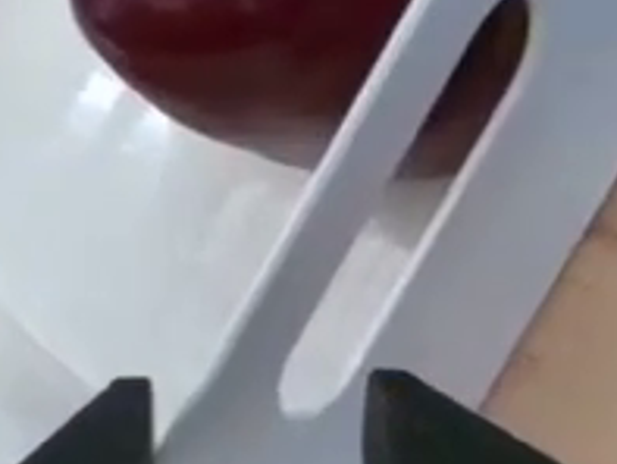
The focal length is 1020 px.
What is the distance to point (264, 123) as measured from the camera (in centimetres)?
15.1

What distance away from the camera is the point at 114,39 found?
0.473ft

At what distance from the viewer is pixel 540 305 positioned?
0.585 feet

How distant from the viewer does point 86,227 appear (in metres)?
0.239

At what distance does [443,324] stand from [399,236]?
40mm

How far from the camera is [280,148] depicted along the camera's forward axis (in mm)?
163

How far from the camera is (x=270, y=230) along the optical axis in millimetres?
210

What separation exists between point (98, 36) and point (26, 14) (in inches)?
5.56

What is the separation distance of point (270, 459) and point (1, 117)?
167 millimetres

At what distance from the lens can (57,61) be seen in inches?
10.32

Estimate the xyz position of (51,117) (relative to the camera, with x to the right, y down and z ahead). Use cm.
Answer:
(-6.7, -3.0, 25.7)

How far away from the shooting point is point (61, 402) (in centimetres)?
21.5

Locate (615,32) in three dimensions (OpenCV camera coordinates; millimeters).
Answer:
(42, -28, 152)

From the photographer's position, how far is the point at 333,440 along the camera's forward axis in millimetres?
146

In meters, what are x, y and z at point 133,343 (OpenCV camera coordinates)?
(-0.039, 0.025, 0.221)
